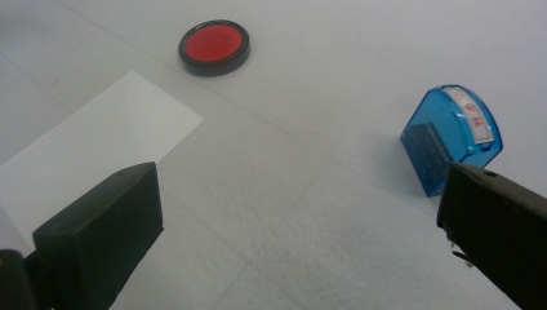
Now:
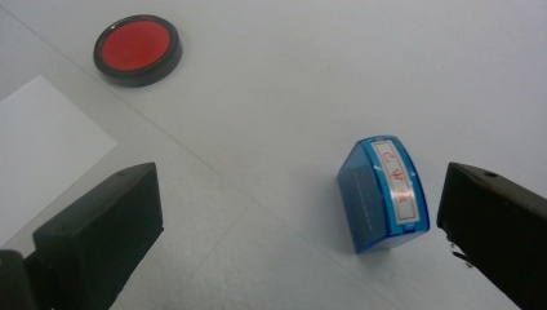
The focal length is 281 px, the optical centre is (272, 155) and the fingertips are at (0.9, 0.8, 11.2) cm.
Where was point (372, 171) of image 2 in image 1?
[445, 110]
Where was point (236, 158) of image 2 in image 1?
[309, 126]
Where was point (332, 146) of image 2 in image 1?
[392, 115]
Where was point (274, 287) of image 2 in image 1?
[357, 224]
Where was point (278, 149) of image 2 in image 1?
[344, 118]
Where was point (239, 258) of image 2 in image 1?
[323, 203]
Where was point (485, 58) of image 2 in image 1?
[518, 41]
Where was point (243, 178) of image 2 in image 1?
[317, 142]
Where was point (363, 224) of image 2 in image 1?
[434, 164]
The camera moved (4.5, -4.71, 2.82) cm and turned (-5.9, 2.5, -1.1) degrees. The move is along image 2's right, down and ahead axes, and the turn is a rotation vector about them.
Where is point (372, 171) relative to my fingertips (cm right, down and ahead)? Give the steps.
In image 1: (445, 110)
Lens distortion: small
With the camera's turn undone = (445, 110) rotated by (5.9, -2.5, 1.1) degrees = (433, 85)
Shift in y = 85 - 171 = -86 px
Pixels from centre = 85 - 155 = -70 px
Depth = (focal length * move down - pixels from centre * move ahead) / shift = (281 * (-4.71) - (-70) * 2.82) / (-86) = (-1323.51 - (-197.4)) / (-86) = -1126.11 / (-86) = 13.1 cm
Right of the camera = (x - centre x) * depth / focal length = (372 - 272) * 13.1 / 281 = 4.7 cm
Down from the camera = (y - centre y) * depth / focal length = (171 - 155) * 13.1 / 281 = 0.7 cm
From the fingertips = (right, down, depth) - fingertips = (4.7, 0.7, 13.1) - (0.9, 0.8, 11.2) = (3.8, -0.1, 1.9) cm
Is that point where the fingertips would close? no
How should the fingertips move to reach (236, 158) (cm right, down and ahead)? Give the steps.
In image 1: (309, 126)
Lens distortion: small
With the camera's turn undone = (309, 126) rotated by (5.9, -2.5, 1.1) degrees = (298, 97)
Shift in x = 298 - 236 = 62 px
Pixels from centre = 298 - 272 = 26 px
Depth = (focal length * move right - pixels from centre * move ahead) / shift = (281 * 4.5 - 26 * 2.82) / 62 = (1264.5 - 73.32) / 62 = 1191.18 / 62 = 19.2 cm
Right of the camera = (x - centre x) * depth / focal length = (236 - 272) * 19.2 / 281 = -2.5 cm
Down from the camera = (y - centre y) * depth / focal length = (158 - 155) * 19.2 / 281 = 0.2 cm
From the fingertips = (right, down, depth) - fingertips = (-2.5, 0.2, 19.2) - (0.9, 0.8, 11.2) = (-3.4, -0.6, 8.0) cm
Is that point where the fingertips would close? no
